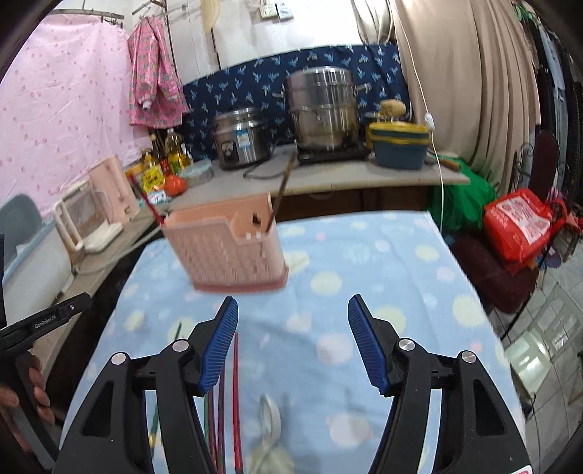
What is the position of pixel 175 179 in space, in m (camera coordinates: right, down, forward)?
(-0.481, -0.270, 0.806)

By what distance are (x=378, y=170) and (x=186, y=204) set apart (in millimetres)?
674

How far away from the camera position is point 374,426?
0.173m

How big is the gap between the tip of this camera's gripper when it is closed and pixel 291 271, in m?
0.276

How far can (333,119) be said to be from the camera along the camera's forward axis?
714 mm

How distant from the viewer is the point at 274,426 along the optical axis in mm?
194

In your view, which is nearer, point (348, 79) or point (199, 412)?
point (199, 412)

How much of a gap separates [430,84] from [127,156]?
1550 mm

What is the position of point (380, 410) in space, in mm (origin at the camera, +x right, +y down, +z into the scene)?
(97, 183, 187)

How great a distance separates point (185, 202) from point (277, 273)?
22.08 inches

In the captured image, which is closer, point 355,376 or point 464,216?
point 355,376

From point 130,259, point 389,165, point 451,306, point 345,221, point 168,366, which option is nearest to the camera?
point 168,366

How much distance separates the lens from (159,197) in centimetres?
75.7

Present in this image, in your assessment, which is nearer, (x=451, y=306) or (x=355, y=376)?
(x=355, y=376)

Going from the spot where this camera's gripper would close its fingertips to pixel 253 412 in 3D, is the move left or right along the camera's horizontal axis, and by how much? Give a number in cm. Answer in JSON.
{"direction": "left", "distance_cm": 4.9}

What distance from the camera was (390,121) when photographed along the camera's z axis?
79.7 centimetres

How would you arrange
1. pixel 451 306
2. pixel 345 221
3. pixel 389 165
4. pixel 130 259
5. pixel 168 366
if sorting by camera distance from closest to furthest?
pixel 168 366 → pixel 451 306 → pixel 345 221 → pixel 130 259 → pixel 389 165

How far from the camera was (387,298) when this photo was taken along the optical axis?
317 mm

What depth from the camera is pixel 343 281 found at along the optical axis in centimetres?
36.4

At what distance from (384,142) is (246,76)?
0.804 metres

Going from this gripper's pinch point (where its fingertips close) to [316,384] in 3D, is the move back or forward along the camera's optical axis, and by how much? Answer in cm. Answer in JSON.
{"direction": "forward", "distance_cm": 10.2}

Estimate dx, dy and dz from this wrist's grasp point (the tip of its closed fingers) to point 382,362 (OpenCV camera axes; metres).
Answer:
(0.030, 0.005, -0.062)

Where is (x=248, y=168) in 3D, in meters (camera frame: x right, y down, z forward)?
(-0.195, -0.333, 0.931)

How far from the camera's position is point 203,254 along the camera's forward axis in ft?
1.126

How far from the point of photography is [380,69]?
790 mm

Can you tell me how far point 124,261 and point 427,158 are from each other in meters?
1.197

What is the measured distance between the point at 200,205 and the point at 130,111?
97.8 cm
